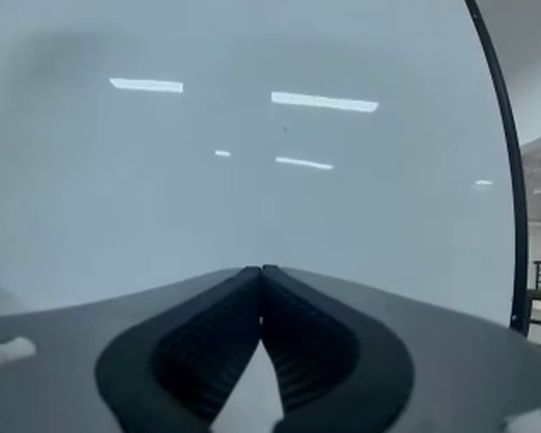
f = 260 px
Along the camera's viewing axis, the whiteboard at (x=210, y=128) is 216 millimeters out.
Along the camera's viewing axis, the spot at pixel (x=29, y=75) is 216 millimeters out.
The estimated depth of the spot at pixel (x=306, y=273) from the camera is 211 millimeters.
Straight-line distance, the whiteboard at (x=210, y=128) to the spot at pixel (x=500, y=121): 317 millimeters.
